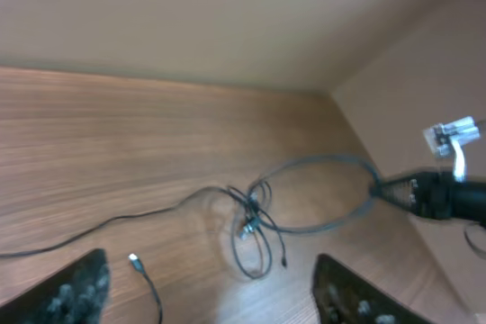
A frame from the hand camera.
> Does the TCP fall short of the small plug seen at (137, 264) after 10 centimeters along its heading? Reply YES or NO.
YES.
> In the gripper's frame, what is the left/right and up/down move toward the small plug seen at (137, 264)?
Left by 10.7 centimeters, down by 23.0 centimeters.
